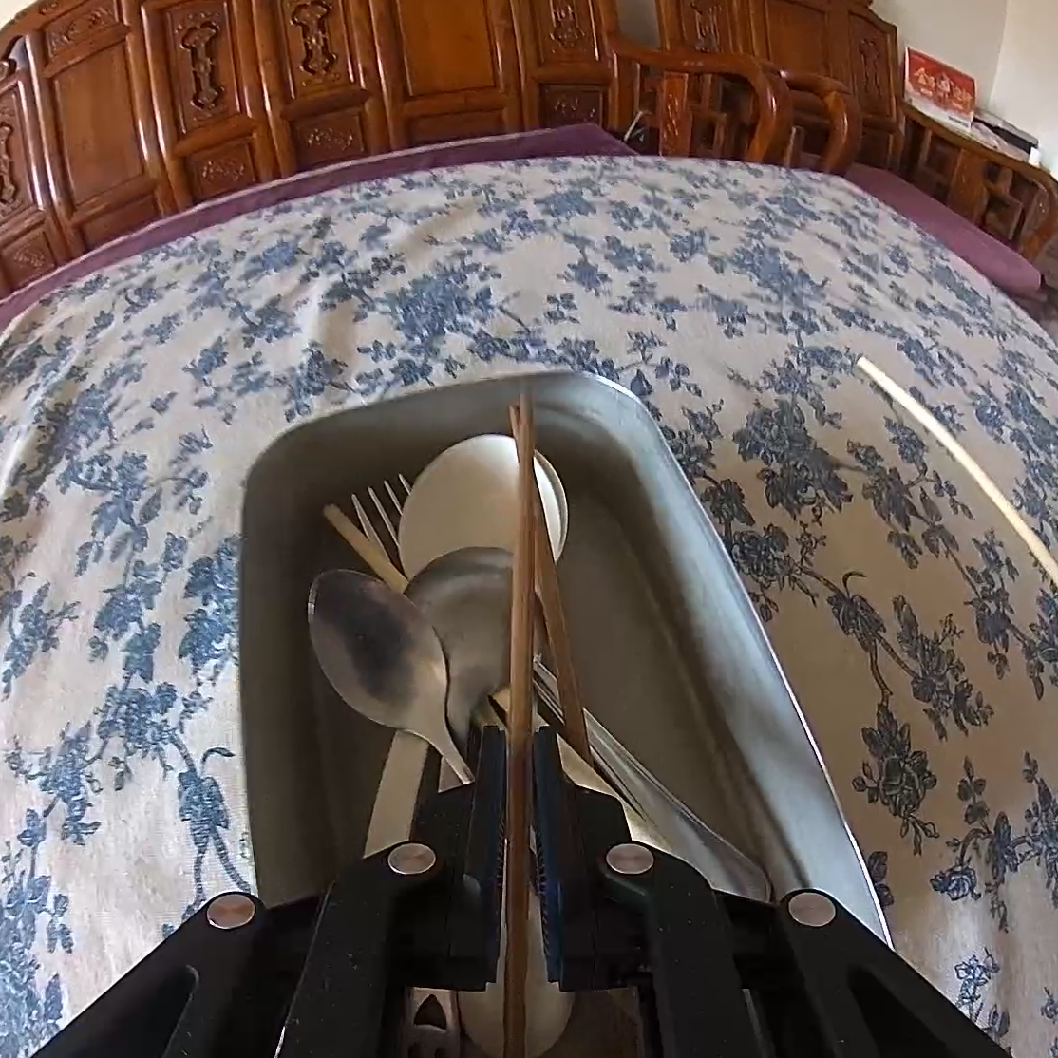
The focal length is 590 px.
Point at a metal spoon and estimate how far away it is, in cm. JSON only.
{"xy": [380, 654], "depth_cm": 14.0}
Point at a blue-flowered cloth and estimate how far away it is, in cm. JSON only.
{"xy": [43, 800], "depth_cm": 15.5}
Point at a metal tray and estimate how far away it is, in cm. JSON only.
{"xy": [681, 675], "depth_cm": 17.9}
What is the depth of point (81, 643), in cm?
19.0
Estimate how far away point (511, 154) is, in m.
0.782
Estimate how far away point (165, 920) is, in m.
0.137
